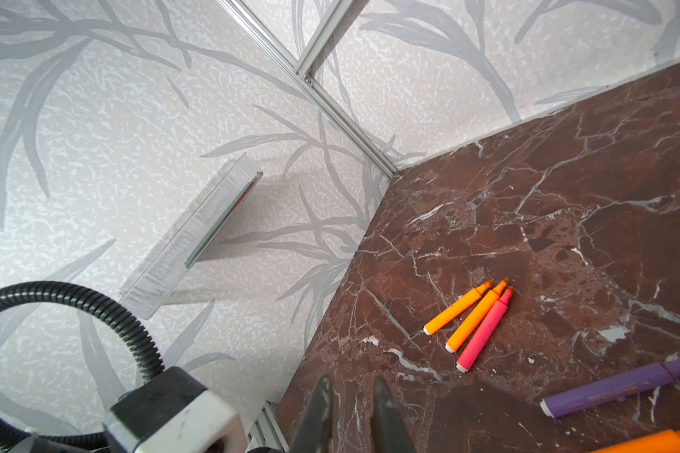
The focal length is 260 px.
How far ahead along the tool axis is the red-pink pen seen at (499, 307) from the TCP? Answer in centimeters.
~20.4 centimeters

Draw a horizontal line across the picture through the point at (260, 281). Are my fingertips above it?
no

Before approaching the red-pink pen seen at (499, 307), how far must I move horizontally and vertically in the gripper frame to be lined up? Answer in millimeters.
right by 200 millimeters; down by 143 millimeters

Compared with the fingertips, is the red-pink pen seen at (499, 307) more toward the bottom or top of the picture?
top

